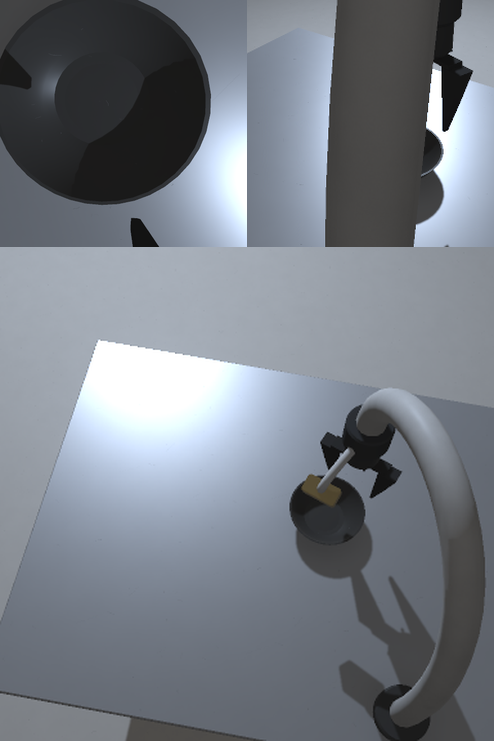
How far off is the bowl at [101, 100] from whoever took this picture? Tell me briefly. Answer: The scene depth at the bowl at [101, 100] is 18.1 centimetres.
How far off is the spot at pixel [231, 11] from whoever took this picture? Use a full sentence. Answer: The scene depth at the spot at pixel [231, 11] is 16.7 centimetres.
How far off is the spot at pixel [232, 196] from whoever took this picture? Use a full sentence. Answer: The scene depth at the spot at pixel [232, 196] is 21.8 centimetres.
